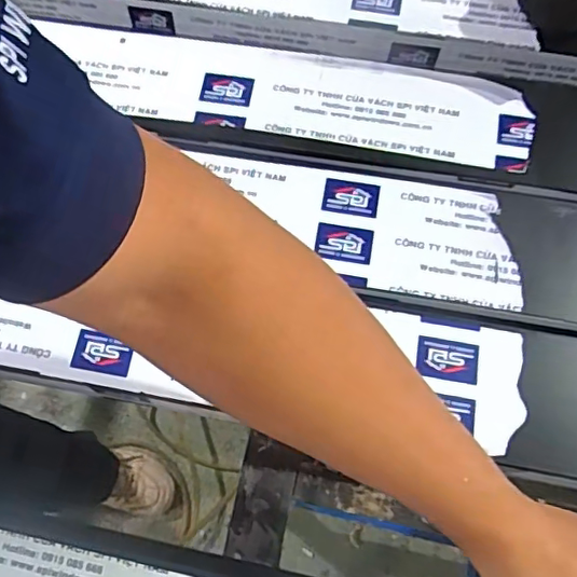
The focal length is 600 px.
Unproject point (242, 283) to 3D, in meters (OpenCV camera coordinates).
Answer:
(-0.021, -0.002, 0.262)

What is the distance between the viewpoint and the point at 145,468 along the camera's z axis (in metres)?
1.231

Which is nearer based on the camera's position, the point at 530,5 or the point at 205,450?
the point at 530,5

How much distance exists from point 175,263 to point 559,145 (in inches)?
15.14

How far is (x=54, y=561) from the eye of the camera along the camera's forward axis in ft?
1.254

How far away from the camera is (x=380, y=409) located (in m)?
0.296

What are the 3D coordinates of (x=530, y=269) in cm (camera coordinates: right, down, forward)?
(18.0, -1.4, 46.9)

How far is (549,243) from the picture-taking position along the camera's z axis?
47.9 cm

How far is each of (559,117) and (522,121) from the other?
3.2 cm

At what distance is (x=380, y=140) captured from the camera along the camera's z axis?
50.8cm

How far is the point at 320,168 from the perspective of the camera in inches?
19.62

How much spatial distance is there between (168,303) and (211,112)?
296mm

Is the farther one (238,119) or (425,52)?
(425,52)

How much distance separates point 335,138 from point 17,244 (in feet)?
1.139

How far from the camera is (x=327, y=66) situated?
1.740 ft

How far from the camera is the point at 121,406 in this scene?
130.4cm

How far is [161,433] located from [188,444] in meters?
0.065

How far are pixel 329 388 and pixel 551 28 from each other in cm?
43.6

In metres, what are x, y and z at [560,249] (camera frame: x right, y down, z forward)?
(0.206, -0.029, 0.477)

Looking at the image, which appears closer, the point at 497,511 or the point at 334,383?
the point at 334,383

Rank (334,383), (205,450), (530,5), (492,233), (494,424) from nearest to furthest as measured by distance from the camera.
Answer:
(334,383), (494,424), (492,233), (530,5), (205,450)

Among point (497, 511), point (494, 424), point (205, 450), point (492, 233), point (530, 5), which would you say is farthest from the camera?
point (205, 450)

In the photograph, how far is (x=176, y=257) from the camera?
0.824 ft
